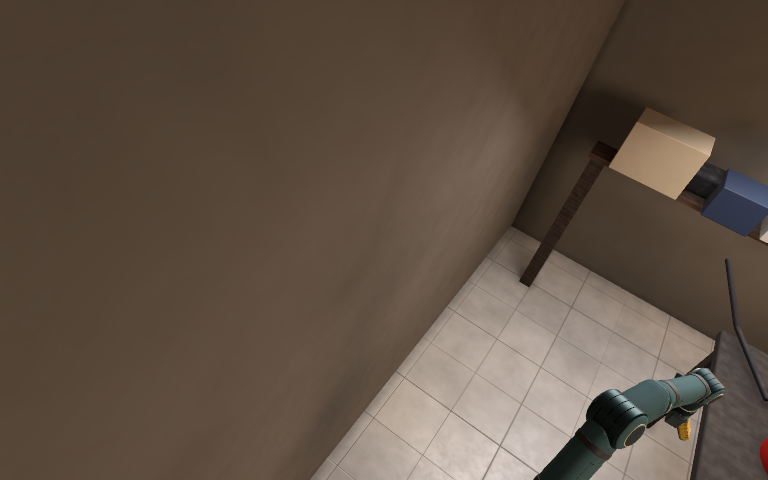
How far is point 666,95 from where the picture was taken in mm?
2798

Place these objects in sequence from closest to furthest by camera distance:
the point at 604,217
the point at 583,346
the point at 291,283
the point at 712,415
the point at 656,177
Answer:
the point at 291,283 < the point at 712,415 < the point at 656,177 < the point at 583,346 < the point at 604,217

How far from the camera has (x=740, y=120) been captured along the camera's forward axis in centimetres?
266.2

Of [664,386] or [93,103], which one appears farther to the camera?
[664,386]

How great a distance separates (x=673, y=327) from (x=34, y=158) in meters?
3.82

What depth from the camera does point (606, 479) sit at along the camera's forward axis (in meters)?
2.56

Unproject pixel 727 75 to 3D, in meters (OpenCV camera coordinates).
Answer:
(1.788, -0.856, 2.593)

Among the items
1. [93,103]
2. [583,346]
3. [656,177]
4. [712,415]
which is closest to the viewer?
[93,103]

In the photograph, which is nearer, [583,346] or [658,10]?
[658,10]

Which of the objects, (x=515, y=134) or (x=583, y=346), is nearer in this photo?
(x=515, y=134)

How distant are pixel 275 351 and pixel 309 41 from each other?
2.250 ft

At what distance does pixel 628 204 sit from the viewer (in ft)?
10.64

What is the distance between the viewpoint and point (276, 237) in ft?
2.68

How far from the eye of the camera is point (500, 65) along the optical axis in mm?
1368

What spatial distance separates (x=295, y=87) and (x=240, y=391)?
2.189 feet

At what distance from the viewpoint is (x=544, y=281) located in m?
3.49

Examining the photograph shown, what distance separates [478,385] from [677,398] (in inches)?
70.12

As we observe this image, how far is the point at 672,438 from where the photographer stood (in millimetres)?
2797

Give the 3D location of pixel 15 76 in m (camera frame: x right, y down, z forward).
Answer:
(-0.268, -0.119, 0.362)

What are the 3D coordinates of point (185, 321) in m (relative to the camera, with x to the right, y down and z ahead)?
(-0.287, 0.118, 0.721)

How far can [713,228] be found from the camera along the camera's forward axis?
3.02m

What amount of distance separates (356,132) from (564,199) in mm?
2933

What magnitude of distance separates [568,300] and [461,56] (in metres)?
2.69
